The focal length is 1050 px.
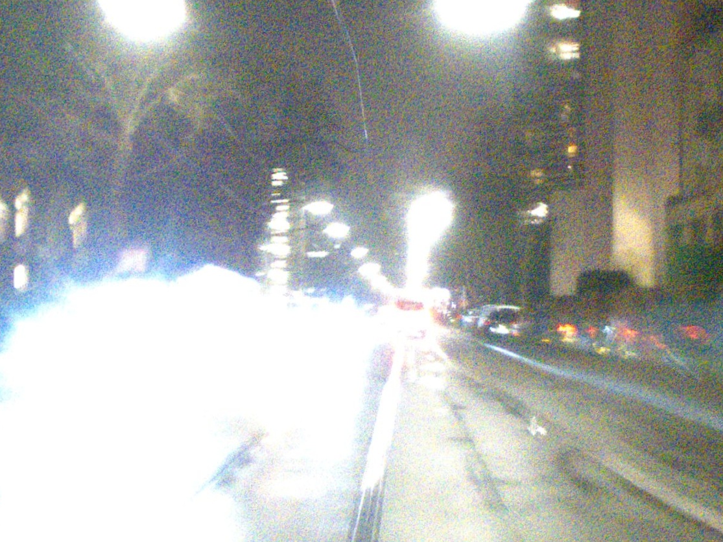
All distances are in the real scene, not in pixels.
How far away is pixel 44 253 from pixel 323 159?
16.2 meters

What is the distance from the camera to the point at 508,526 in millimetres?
7169

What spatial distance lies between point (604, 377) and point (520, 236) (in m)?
43.7

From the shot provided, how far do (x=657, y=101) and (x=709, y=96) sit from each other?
1244 centimetres

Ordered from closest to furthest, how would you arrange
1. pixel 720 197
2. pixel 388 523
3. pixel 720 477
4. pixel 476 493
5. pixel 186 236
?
pixel 388 523
pixel 476 493
pixel 720 477
pixel 720 197
pixel 186 236

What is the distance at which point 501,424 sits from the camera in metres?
13.5

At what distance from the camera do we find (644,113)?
60.7m

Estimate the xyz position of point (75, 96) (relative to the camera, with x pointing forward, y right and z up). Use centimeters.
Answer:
(3103, -830, 483)

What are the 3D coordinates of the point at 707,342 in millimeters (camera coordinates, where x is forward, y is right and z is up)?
(22193, 7448, -1460)

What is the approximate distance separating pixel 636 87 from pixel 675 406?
48.3 metres

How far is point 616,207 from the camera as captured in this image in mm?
61073

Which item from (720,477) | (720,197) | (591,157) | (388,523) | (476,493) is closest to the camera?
(388,523)

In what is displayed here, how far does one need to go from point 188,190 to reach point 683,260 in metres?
28.9

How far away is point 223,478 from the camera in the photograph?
9406 millimetres

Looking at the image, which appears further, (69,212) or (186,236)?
(69,212)

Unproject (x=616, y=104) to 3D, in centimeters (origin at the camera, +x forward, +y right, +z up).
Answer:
(6143, 1501, 938)

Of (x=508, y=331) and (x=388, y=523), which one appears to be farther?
(x=508, y=331)

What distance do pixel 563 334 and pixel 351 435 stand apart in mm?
31225

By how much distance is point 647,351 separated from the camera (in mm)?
26944

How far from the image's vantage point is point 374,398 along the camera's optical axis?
1702 cm

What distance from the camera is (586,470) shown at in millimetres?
9614

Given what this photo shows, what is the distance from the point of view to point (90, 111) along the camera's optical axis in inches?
1221
